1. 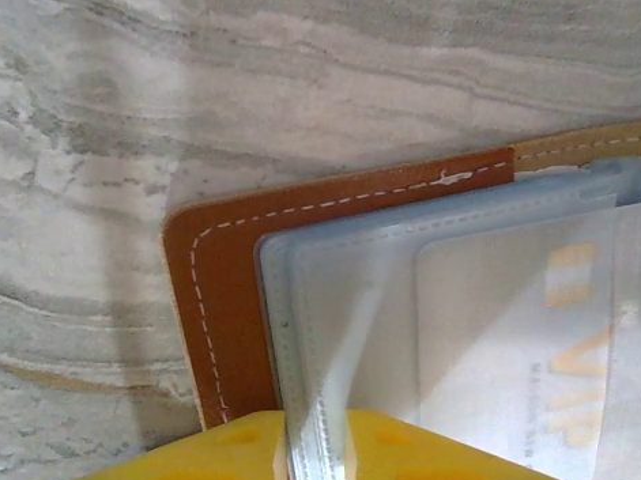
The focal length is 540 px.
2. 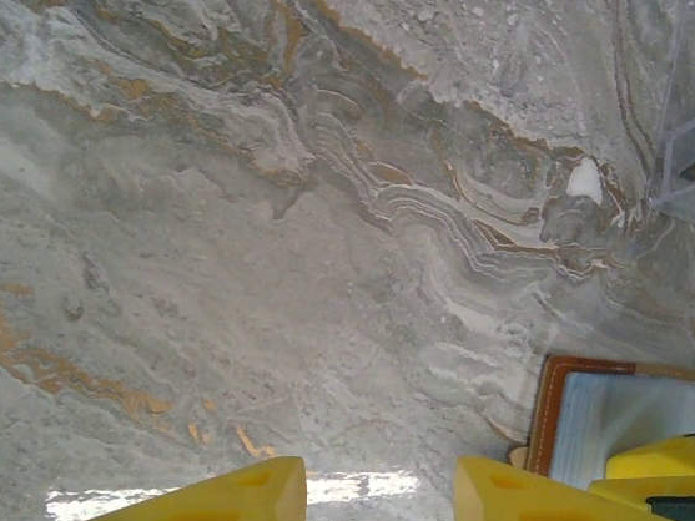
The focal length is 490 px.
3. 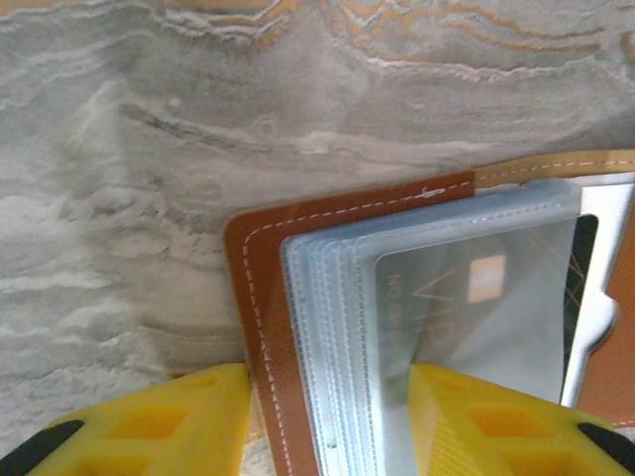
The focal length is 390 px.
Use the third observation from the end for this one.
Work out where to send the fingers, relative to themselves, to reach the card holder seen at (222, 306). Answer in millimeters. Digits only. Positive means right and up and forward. -14, 27, 0
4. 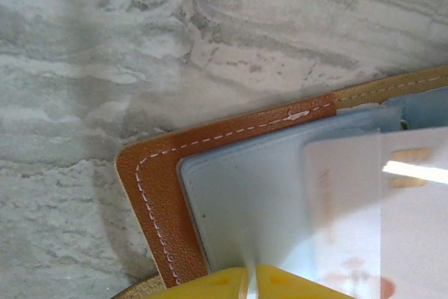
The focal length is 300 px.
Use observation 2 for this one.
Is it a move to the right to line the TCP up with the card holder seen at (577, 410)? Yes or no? Yes.
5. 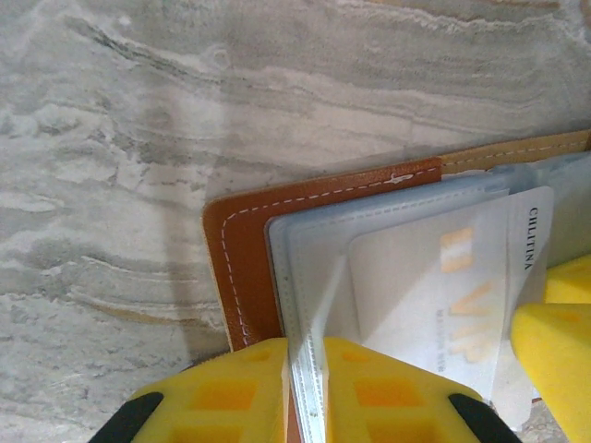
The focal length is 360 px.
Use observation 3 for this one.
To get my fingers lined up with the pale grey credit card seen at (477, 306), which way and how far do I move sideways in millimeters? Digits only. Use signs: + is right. 35
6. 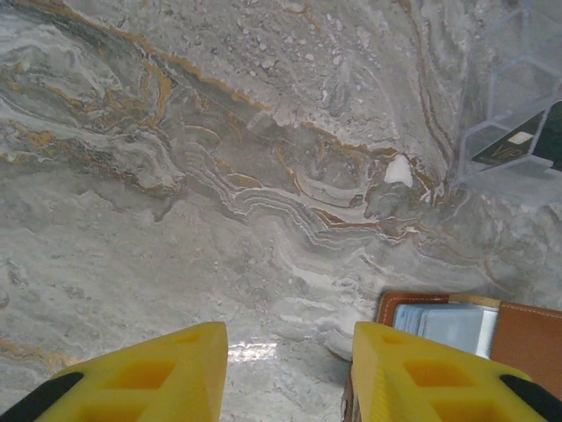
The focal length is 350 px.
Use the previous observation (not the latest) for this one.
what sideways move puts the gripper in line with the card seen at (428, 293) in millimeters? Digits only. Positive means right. 31
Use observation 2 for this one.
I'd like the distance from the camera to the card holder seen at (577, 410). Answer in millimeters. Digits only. 215
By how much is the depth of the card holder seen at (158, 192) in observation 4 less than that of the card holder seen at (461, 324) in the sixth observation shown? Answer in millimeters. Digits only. 145
